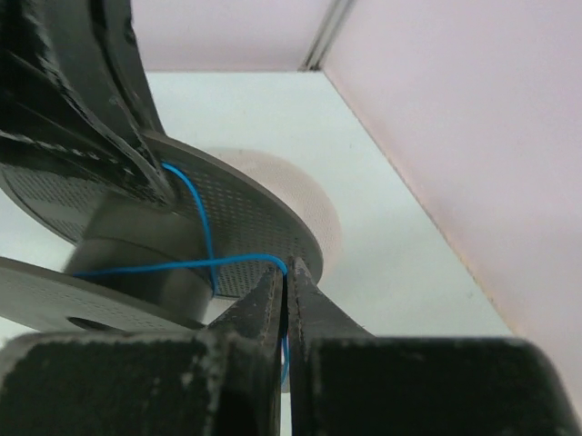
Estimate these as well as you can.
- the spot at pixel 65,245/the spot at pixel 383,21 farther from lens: The spot at pixel 383,21
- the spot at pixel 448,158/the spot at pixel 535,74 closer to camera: The spot at pixel 535,74
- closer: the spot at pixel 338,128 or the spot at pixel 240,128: The spot at pixel 240,128
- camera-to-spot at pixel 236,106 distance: 65.0 cm
